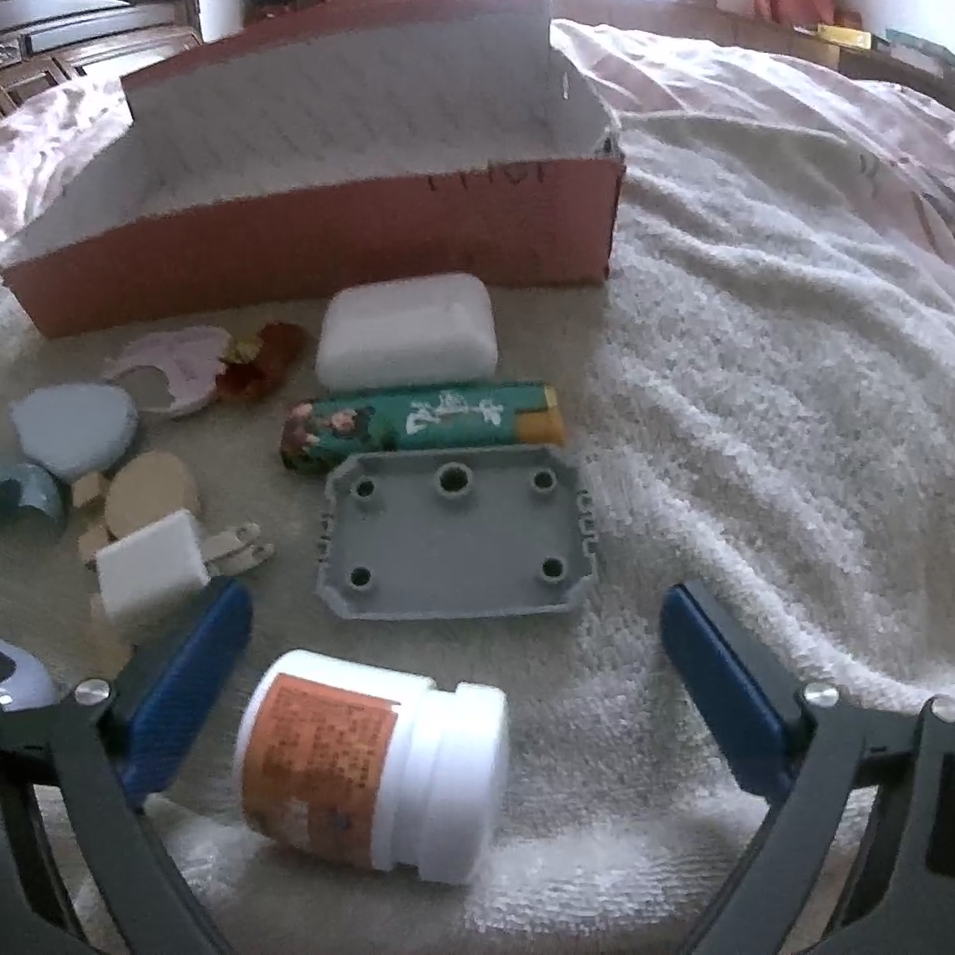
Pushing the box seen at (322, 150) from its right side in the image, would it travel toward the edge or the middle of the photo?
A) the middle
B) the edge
B
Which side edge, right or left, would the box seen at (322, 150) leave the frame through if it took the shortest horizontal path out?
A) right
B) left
B
